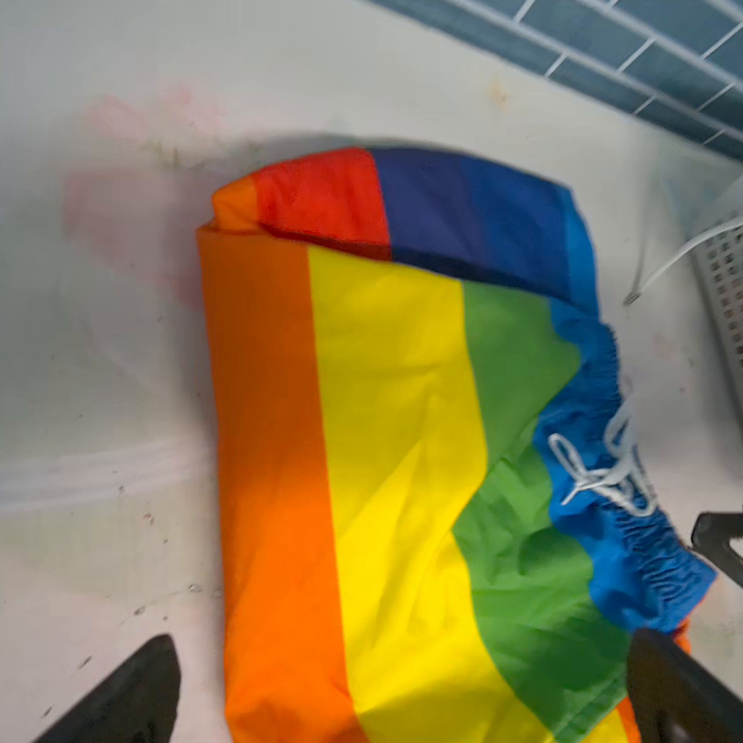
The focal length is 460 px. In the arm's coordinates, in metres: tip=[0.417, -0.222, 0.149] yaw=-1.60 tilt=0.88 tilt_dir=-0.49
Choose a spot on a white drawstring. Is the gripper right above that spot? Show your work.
White drawstring: at (621, 480)
Spot straight below the gripper: (271, 592)
Offset right in the picture ≈ 0.156 m
Offset up in the picture ≈ 0.044 m
Picture right, in the arm's axes = (cos(yaw), sin(yaw)) = (cos(-1.60), sin(-1.60)) = (-0.029, -1.000)
Picture up, in the arm's axes = (-sin(yaw), cos(yaw)) = (1.000, -0.029)
Move = offset right · picture right + offset up · picture up = 0.156 · (-0.029, -1.000) + 0.044 · (1.000, -0.029) = (0.039, -0.157) m
Target = tip + move = (0.417, -0.222) + (0.039, -0.157) = (0.456, -0.379) m
Length of the move = √(0.039² + (-0.157)²) = 0.162 m
Lined up (within 0.02 m)? 0.162 ≥ 0.02, so no
